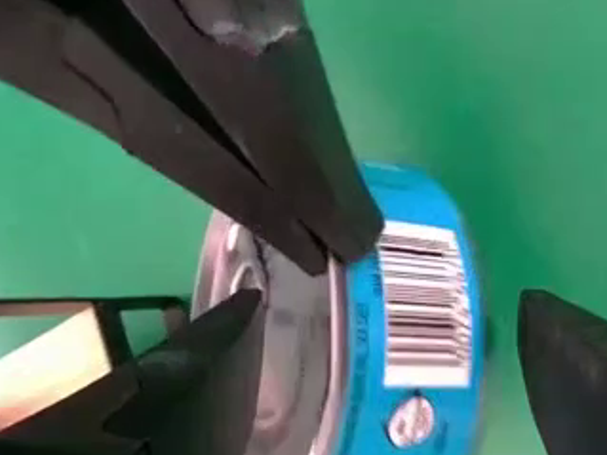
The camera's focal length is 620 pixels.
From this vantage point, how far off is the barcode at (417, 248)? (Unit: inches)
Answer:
About 4.4 in from the camera.
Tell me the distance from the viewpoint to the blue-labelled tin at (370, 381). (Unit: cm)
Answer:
Close to 10.4 cm.
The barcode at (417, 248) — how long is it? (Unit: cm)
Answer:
Probably 2.9 cm.
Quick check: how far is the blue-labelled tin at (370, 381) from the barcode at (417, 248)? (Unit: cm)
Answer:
They're about 2.5 cm apart.
